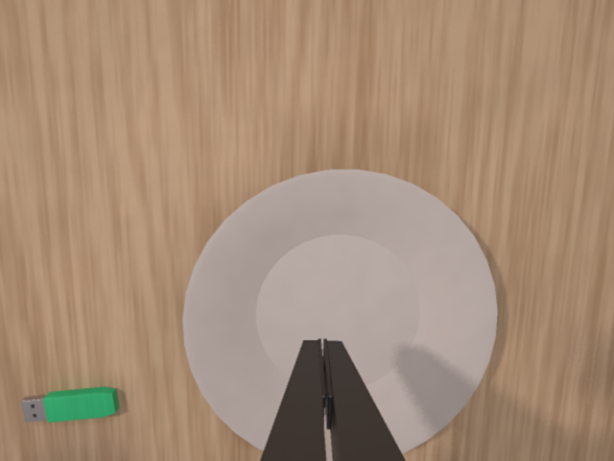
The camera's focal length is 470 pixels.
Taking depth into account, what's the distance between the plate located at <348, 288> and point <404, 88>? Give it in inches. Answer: around 4 inches
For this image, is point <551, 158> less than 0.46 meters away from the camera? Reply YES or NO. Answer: YES
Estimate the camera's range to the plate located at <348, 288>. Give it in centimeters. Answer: around 23 centimeters
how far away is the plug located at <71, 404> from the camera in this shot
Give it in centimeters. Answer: around 24 centimeters
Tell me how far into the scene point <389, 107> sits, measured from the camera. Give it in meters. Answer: around 0.22 meters
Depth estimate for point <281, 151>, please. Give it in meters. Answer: around 0.22 meters
